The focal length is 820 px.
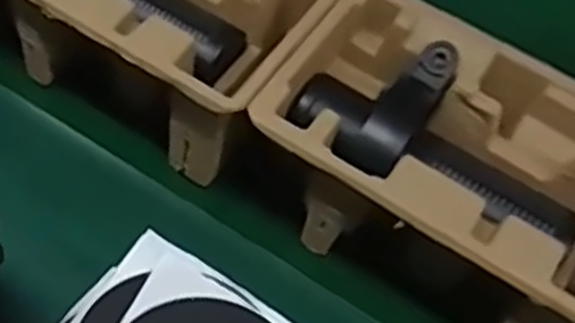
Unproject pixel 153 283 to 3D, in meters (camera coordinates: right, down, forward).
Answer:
(-0.063, 0.058, 0.386)

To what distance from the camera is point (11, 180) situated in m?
0.556

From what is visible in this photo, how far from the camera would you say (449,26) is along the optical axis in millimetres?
523

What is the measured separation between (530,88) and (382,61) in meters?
0.086

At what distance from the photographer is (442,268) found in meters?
0.532

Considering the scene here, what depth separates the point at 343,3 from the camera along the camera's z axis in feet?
1.712

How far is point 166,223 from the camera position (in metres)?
0.570

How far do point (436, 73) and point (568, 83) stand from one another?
0.240ft

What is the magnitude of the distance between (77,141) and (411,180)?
0.234 meters

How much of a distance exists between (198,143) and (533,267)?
20.3cm

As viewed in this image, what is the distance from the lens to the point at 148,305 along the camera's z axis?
14.96 inches

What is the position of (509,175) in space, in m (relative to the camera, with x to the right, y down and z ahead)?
(0.126, 0.008, 0.515)

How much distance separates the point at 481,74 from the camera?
52.1 centimetres

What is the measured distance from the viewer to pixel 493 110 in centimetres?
50.5

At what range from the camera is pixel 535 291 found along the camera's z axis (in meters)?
0.438

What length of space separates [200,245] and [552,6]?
16.18 inches

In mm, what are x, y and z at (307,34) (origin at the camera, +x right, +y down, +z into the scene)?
(10, -75, 499)

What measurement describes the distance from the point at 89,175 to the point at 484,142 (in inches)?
10.10
